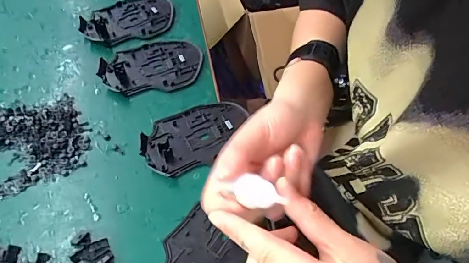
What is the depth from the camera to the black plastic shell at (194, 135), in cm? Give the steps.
Edge pixels: (140, 153), (249, 115)
Physical size parallel to the image plane ≈ 11.9 cm
Size in pixels = √((249 - 140)² + (153 - 115)²) = 115 px
Focal length ≈ 350 px
Depth = focal length × physical size / size in pixels = 350 × 11.9 / 115 = 36.2 cm
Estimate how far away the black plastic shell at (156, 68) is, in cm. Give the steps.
Edge pixels: (96, 74), (203, 62)
Physical size parallel to the image plane ≈ 12.3 cm
Size in pixels = √((203 - 96)² + (74 - 62)²) = 108 px
Depth = focal length × physical size / size in pixels = 350 × 12.3 / 108 = 39.9 cm
